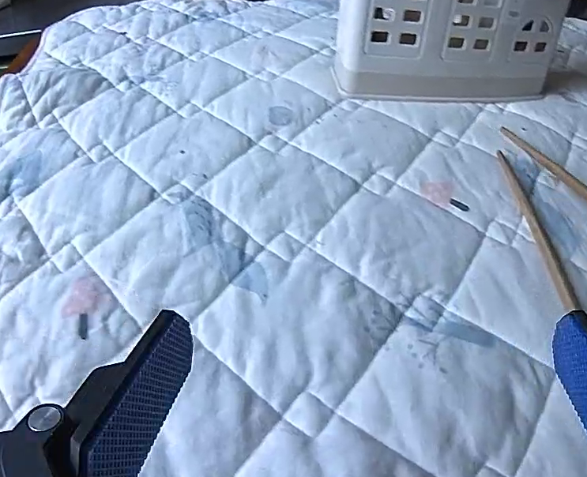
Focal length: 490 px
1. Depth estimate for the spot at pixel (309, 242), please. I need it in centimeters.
26.0
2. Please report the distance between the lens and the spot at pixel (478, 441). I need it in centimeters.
17.9
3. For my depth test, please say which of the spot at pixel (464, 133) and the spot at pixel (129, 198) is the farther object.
spot at pixel (464, 133)
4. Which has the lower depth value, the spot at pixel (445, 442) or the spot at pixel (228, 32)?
spot at pixel (445, 442)
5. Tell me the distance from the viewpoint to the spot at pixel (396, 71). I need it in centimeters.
35.6
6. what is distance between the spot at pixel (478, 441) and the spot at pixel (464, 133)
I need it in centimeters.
23.8
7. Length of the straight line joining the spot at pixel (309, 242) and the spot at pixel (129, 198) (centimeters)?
11.3
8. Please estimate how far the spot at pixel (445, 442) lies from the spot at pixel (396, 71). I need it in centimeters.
27.8
